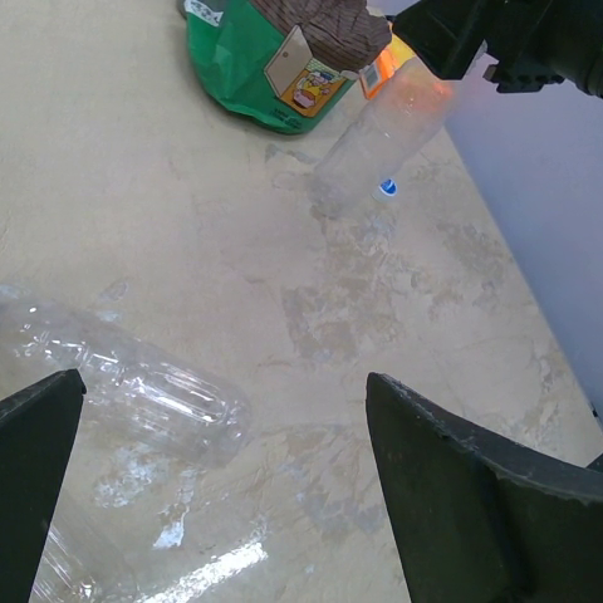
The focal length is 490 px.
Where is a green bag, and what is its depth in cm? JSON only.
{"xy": [273, 69], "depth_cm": 46.8}
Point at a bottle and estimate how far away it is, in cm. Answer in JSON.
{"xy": [175, 407], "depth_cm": 38.2}
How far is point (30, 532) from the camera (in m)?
0.113
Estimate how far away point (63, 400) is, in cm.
13.3
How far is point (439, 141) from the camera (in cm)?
68.6
